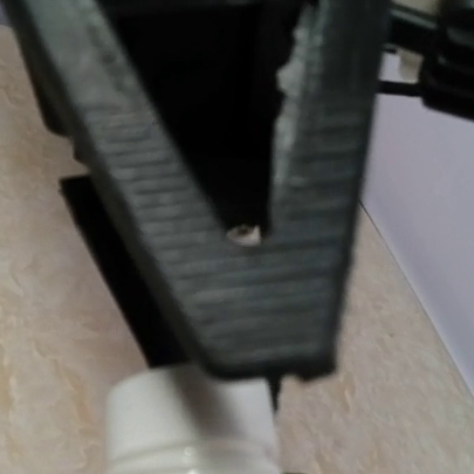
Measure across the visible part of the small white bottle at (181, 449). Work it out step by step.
Real size ≈ 2.6 cm
Endpoints: (107, 449), (276, 449)
Size in pixels = 276 - 107 = 169 px
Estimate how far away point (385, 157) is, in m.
0.82
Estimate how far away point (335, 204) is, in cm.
7.1
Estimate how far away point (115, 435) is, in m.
0.09
